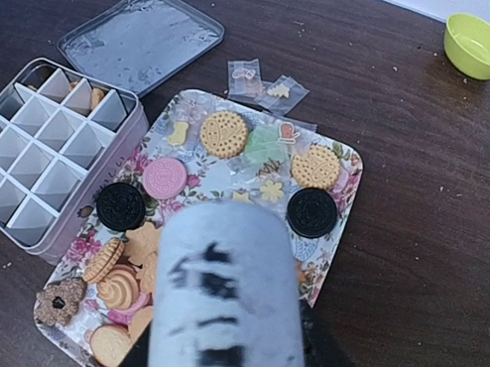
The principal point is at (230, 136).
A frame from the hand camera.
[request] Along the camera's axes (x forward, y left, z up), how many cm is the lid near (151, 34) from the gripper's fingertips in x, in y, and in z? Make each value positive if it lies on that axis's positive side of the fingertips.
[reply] (36.0, 11.3, 19.7)
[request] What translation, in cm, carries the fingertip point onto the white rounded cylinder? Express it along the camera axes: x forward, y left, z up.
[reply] (-2.6, 0.2, 2.1)
